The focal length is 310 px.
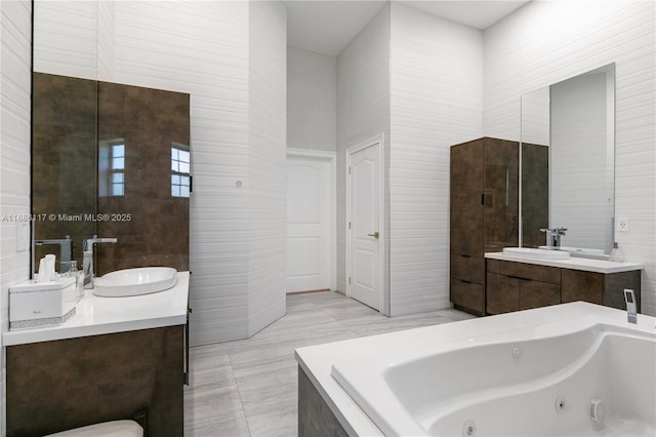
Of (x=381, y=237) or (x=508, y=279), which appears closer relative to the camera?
(x=508, y=279)

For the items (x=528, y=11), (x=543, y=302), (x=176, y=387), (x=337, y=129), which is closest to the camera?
(x=176, y=387)

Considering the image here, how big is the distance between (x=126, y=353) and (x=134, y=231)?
1.30 meters

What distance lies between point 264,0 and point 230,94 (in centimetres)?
116

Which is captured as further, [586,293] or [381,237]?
[381,237]

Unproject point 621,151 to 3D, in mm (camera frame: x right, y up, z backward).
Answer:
(2485, 568, -2658)

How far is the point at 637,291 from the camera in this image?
2500mm

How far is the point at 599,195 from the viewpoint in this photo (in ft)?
9.19

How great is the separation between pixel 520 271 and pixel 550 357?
1847 mm

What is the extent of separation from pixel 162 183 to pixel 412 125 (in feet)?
8.91

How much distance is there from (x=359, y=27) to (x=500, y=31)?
1.73 meters

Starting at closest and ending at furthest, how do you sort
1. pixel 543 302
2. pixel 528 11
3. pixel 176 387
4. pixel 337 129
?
1. pixel 176 387
2. pixel 543 302
3. pixel 528 11
4. pixel 337 129

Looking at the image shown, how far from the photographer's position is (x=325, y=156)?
4.74m

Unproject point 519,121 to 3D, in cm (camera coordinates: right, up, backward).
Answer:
(218, 111, -359)

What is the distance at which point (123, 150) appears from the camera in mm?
2234

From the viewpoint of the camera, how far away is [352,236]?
4406 millimetres

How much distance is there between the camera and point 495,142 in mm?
3434

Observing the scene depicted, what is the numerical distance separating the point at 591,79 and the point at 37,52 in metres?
4.04

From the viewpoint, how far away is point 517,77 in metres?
3.63

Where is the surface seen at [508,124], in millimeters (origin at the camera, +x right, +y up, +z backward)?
(2133, 1106, -3703)

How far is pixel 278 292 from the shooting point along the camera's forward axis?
355 cm

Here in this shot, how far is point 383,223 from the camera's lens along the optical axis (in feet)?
12.0

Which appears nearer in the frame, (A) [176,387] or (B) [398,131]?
(A) [176,387]
